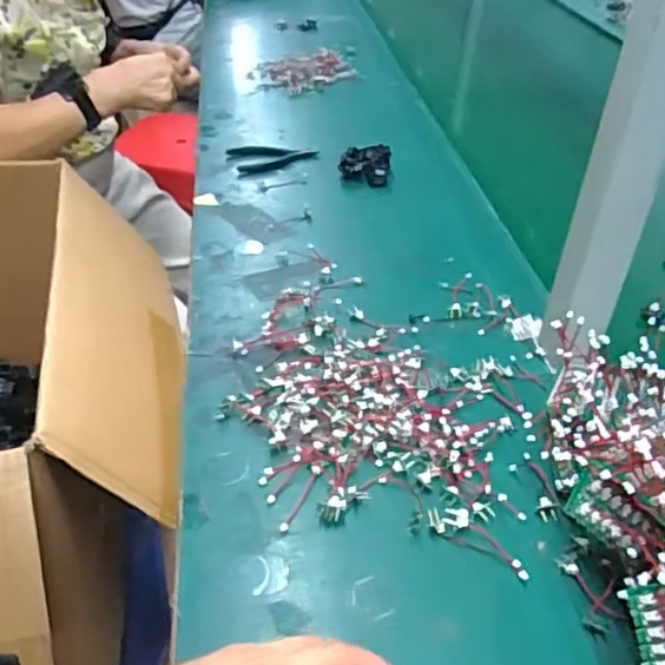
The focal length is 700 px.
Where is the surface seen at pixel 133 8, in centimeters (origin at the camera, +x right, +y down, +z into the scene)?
(-49.5, -80.7, 175.5)

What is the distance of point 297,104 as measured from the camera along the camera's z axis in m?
1.091

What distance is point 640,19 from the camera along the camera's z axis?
43.9 cm

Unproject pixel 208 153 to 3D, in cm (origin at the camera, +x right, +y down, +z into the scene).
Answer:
(-16.3, -23.4, 92.3)

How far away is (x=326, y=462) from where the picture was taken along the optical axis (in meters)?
0.503

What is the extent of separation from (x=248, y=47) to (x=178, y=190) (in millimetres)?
343

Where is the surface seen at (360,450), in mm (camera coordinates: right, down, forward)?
(20, 86, 511)

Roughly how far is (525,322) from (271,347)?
23.1 cm

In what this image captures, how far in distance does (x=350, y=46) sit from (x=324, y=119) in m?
0.322

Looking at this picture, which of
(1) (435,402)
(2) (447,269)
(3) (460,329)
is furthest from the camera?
(2) (447,269)

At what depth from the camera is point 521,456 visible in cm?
51.4

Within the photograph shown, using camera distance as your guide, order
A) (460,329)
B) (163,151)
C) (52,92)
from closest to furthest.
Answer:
(460,329), (52,92), (163,151)

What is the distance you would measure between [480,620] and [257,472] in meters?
0.180

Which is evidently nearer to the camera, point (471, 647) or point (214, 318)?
point (471, 647)

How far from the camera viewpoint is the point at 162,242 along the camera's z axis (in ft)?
4.519

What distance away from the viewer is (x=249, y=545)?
0.452 metres

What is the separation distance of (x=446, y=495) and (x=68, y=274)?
1.668ft

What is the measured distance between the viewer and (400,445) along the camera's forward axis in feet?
1.685

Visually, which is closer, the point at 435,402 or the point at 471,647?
the point at 471,647

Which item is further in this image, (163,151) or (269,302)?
(163,151)

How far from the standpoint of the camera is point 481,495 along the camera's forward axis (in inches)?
19.01

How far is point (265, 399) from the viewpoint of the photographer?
0.553 meters

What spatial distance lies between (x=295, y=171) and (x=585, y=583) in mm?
610
